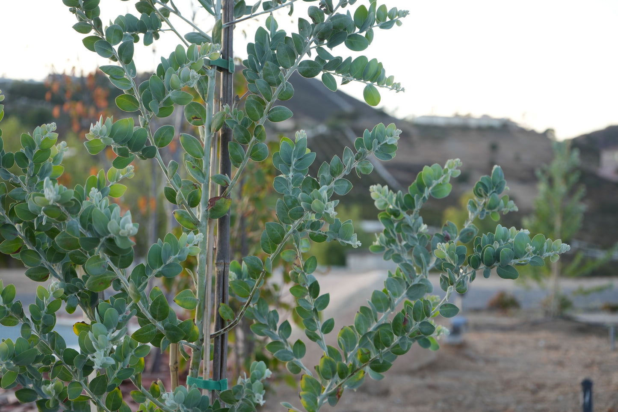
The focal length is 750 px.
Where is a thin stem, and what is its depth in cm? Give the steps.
Pixel: (206, 233)
Endpoints: (196, 377), (211, 67)
Apparent size = √((211 - 196)² + (377 - 67)²) = 310 px
Actual size ≈ 40.3 cm
Depth = focal length × actual size / apparent size = 750 × 40.3 / 310 = 97.5 cm
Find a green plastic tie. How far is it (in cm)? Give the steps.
Pixel: (208, 383)
Endpoints: (187, 380), (227, 386)
Apparent size = √((227 - 187)² + (386 - 380)²) = 40 px
Actual size ≈ 5.3 cm
Depth = focal length × actual size / apparent size = 750 × 5.3 / 40 = 99.4 cm
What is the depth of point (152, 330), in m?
0.950
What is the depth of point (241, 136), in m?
0.975
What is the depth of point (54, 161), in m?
0.987
